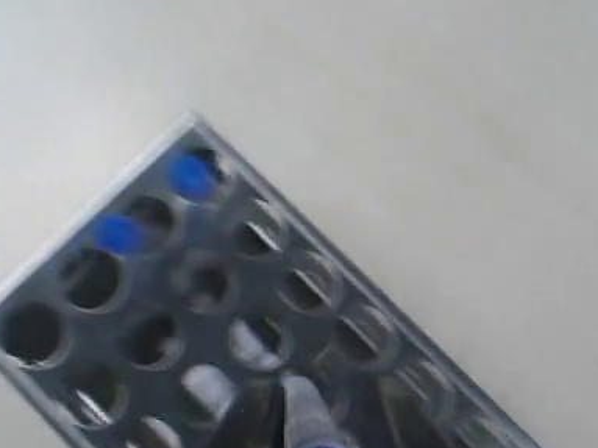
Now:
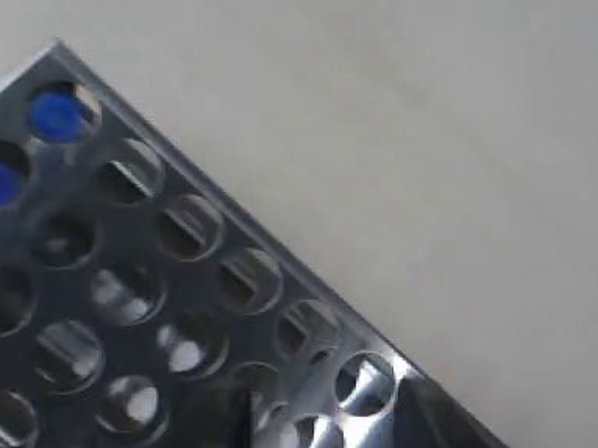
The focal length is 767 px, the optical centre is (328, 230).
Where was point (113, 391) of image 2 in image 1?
hidden
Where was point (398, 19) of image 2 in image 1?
[534, 101]
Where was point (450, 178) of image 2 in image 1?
[585, 254]
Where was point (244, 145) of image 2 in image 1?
[379, 216]
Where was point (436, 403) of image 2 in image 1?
on the gripper
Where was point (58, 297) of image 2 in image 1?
[196, 333]
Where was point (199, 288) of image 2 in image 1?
[317, 334]
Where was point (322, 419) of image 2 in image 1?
out of view
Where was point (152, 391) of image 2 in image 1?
hidden
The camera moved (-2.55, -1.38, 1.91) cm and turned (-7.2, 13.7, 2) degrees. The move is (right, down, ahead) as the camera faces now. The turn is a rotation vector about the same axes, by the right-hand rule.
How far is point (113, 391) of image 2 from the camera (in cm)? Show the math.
In image 1: hidden, so can't triangulate
Estimated depth ~ 23.1 cm
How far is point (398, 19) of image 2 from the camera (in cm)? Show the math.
In image 1: (534, 101)
Lens distortion: small
Without the rotation = (534, 101) rotated by (7.2, -13.7, -2) degrees = (343, 1)
Disparity in x = 343 - 398 = -55 px
Pixels from centre = 343 - 328 = 15 px
Depth = (focal length * move right - pixels from centre * move ahead) / disparity = (767 * (-2.55) - 15 * 1.91) / (-55) = (-1955.85 - 28.65) / (-55) = -1984.5 / (-55) = 36.1 cm
